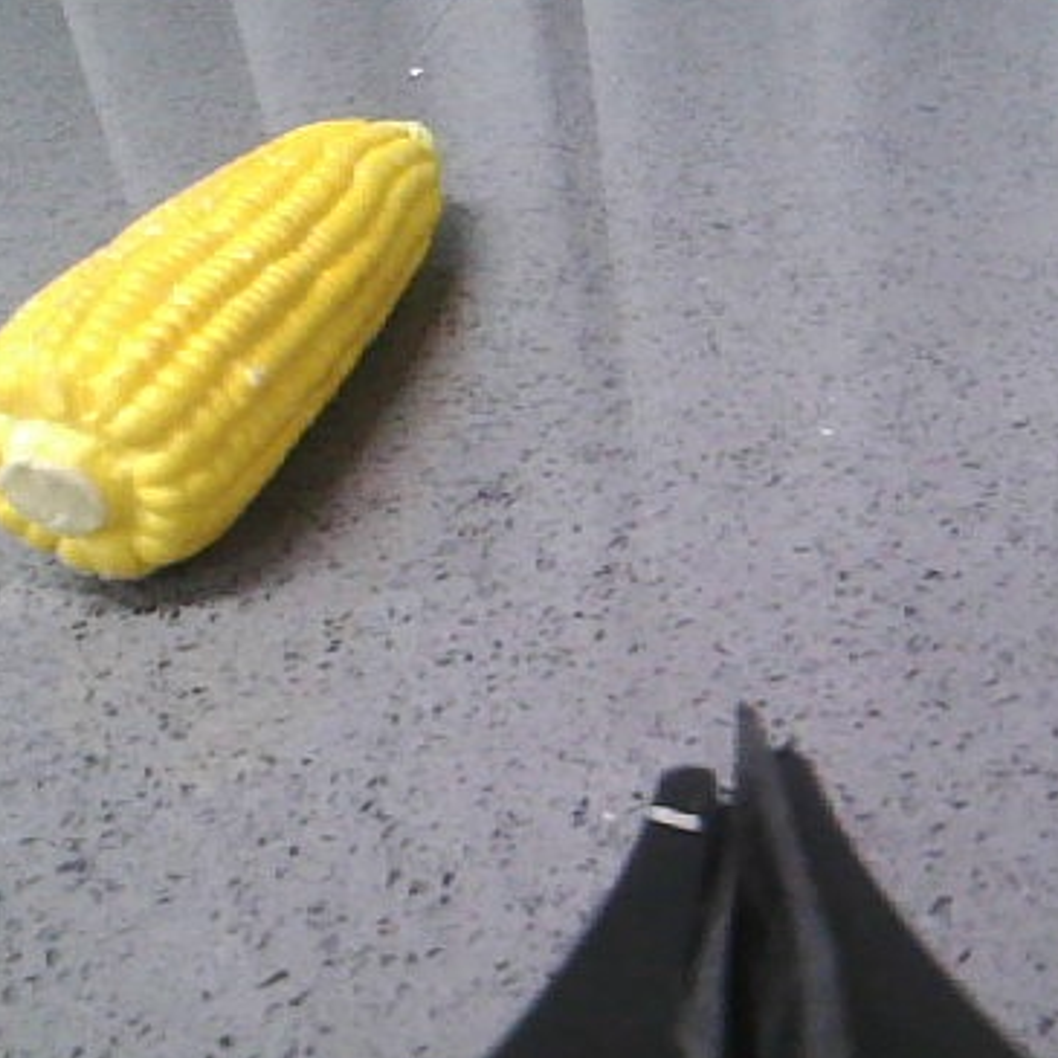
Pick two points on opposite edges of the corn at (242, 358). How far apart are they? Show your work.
Physical size ~ 4.9 cm
Edge pixels: (120, 236), (312, 428)
Size in the image = sqrt((312 - 120)**2 + (428 - 236)**2) = 272 px
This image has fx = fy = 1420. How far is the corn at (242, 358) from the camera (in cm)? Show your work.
Depth = focal length * physical size / size in the image = 1420 * 4.9 / 272 = 25.6 cm
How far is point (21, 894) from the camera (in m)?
0.20
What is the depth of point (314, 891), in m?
0.19
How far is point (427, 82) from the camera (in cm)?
51.3
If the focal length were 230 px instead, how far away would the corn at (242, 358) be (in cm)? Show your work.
Depth = focal length * physical size / size in the image = 230 * 4.9 / 272 = 4.1 cm
